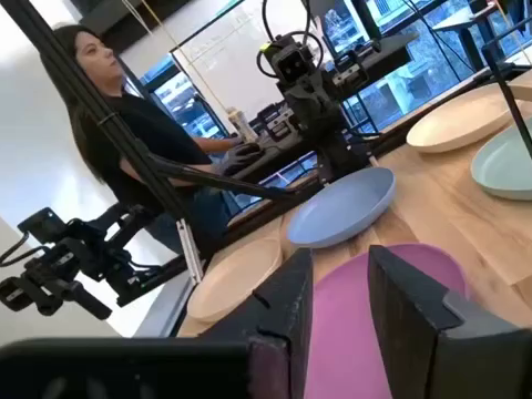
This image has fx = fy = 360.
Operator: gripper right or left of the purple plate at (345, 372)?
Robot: Left.
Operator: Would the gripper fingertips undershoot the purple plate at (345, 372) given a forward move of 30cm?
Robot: No.
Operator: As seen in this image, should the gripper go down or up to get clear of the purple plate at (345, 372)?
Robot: Up.
